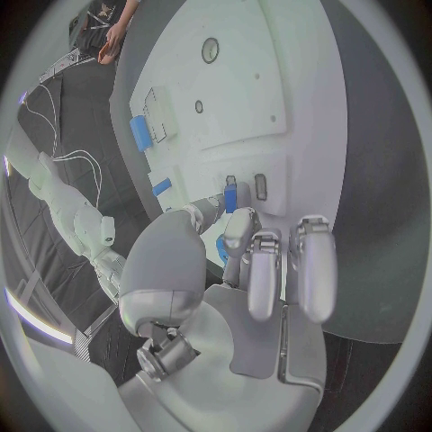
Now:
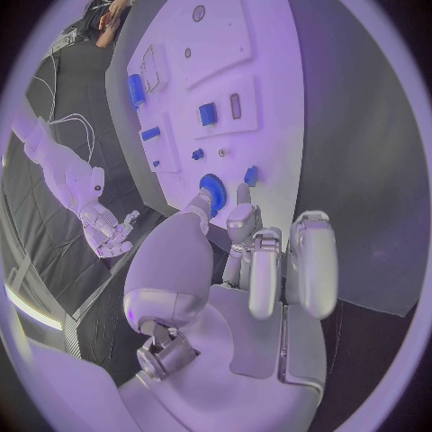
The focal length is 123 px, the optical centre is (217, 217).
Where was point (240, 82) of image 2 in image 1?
[269, 162]
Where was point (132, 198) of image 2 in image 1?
[143, 220]
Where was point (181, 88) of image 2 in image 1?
[193, 145]
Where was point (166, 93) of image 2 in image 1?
[175, 145]
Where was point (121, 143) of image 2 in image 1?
[130, 174]
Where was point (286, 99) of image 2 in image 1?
[320, 189]
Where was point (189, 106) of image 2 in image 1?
[204, 169]
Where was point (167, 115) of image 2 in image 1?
[179, 169]
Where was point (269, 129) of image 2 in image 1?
[296, 214]
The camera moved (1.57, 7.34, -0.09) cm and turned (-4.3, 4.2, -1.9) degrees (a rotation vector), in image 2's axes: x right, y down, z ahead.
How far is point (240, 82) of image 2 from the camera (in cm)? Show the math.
Match in image 1: (269, 162)
Lens distortion: too large to triangulate
Depth ~ 10.4 cm
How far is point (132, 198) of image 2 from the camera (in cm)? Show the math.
Match in image 1: (143, 220)
Lens distortion: too large to triangulate
Depth ~ 112.7 cm
